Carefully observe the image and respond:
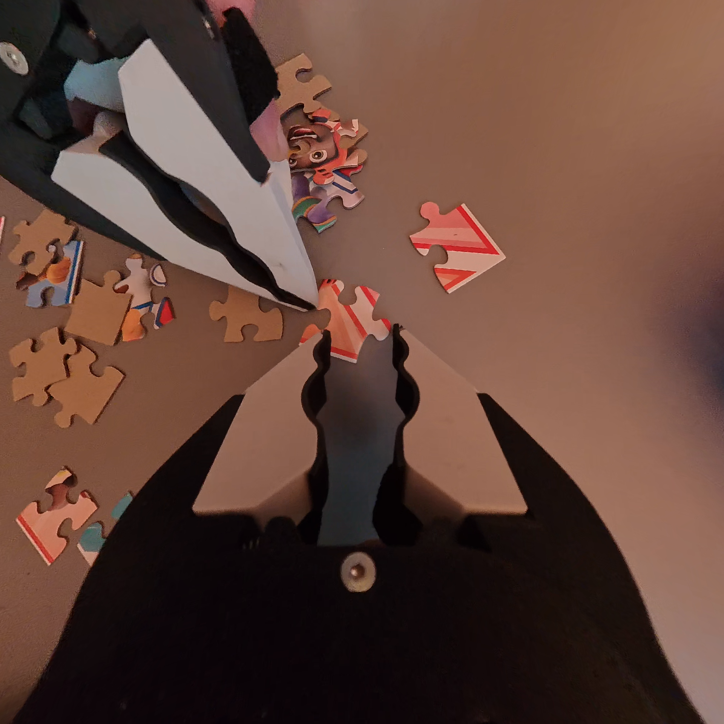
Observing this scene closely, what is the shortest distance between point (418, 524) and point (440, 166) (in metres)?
0.18

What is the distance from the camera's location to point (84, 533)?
162 mm

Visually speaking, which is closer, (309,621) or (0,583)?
(309,621)

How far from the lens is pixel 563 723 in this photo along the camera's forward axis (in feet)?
0.12

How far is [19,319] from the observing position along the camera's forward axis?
0.628ft

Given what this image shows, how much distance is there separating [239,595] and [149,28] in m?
0.13

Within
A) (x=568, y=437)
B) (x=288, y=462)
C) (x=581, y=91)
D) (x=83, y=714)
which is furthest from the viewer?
(x=581, y=91)

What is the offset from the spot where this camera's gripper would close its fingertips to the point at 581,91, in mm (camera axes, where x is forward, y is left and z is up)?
(8, -116, 128)

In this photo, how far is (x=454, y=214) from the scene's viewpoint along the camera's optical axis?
0.527ft

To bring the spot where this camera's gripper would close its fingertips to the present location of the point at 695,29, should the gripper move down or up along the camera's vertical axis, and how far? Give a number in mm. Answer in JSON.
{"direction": "up", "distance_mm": 156}

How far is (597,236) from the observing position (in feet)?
0.49

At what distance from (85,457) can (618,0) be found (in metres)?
0.39

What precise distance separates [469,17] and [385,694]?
0.940 ft

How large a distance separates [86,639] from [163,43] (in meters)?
0.13

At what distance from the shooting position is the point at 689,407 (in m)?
0.13

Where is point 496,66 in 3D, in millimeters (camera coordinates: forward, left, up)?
(170, -75, 165)

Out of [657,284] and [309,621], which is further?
[657,284]

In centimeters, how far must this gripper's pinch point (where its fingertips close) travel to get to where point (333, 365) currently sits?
2.4

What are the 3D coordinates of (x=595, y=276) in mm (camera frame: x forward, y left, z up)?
(145, -112, 41)

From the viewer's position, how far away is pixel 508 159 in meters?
0.16

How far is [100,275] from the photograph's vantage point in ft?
0.62

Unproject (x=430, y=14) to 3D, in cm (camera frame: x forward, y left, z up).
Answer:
(18.2, -4.1, 20.8)

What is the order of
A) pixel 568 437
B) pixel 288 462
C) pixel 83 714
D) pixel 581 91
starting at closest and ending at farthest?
pixel 83 714 → pixel 288 462 → pixel 568 437 → pixel 581 91

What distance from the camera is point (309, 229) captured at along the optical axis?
0.17m

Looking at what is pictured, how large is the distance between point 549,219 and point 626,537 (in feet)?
0.49

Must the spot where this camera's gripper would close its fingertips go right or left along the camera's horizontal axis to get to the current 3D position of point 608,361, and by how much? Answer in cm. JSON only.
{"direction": "right", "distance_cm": 11.2}

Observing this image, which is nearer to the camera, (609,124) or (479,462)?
(479,462)
